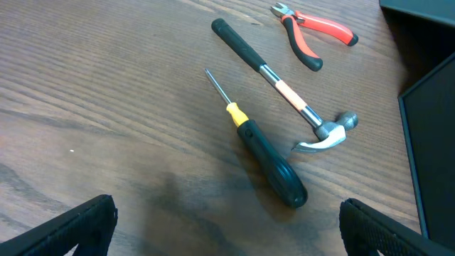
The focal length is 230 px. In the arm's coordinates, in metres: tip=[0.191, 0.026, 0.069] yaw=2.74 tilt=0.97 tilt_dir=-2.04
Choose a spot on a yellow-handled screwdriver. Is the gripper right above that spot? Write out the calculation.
Yellow-handled screwdriver: at (281, 176)
Going straight down, the gripper lands at: (216, 229)
Offset right in the picture ≈ 0.046 m
Offset up in the picture ≈ 0.035 m
Picture right, in the arm's axes = (cos(yaw), sin(yaw)) = (cos(2.74), sin(2.74)) = (-0.920, 0.391)
Picture up, in the arm's axes = (-sin(yaw), cos(yaw)) = (-0.391, -0.920)
Move = offset right × picture right + offset up × picture up = 0.046 × (-0.920, 0.391) + 0.035 × (-0.391, -0.920) = (-0.056, -0.014) m
Target = tip + move = (0.191, 0.026) + (-0.056, -0.014) = (0.135, 0.012) m
Distance to move = √((-0.056)² + (-0.014)²) = 0.058 m
Lined up (within 0.02 m)? 0.058 ≥ 0.02, so no
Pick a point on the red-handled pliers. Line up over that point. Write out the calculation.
Red-handled pliers: at (293, 18)
Going straight down, the gripper lands at: (216, 229)
Offset right in the picture ≈ 0.082 m
Offset up in the picture ≈ 0.228 m
Picture right, in the arm's axes = (cos(yaw), sin(yaw)) = (cos(2.74), sin(2.74)) = (-0.920, 0.391)
Picture up, in the arm's axes = (-sin(yaw), cos(yaw)) = (-0.391, -0.920)
Move = offset right × picture right + offset up × picture up = 0.082 × (-0.920, 0.391) + 0.228 × (-0.391, -0.920) = (-0.165, -0.178) m
Target = tip + move = (0.191, 0.026) + (-0.165, -0.178) = (0.026, -0.152) m
Distance to move = √((-0.165)² + (-0.178)²) = 0.243 m
Lined up before the move (within 0.02 m)? 0.243 ≥ 0.02, so no
